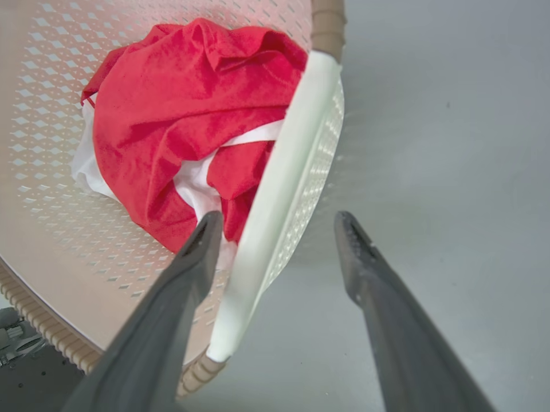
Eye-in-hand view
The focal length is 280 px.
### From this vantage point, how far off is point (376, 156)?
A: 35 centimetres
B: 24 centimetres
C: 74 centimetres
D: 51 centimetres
B

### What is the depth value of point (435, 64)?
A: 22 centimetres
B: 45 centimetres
A

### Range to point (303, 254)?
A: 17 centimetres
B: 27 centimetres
B

